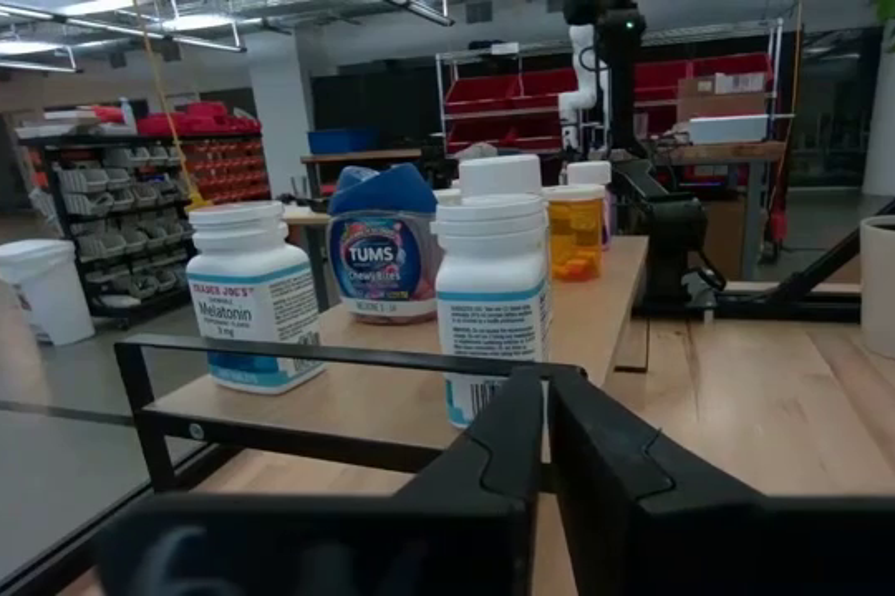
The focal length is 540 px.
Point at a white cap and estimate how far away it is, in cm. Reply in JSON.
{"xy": [493, 174], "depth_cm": 26.9}
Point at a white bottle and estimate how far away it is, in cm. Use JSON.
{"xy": [251, 278], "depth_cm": 22.4}
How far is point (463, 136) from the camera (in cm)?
419.6
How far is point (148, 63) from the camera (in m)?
4.865
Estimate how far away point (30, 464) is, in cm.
202.1
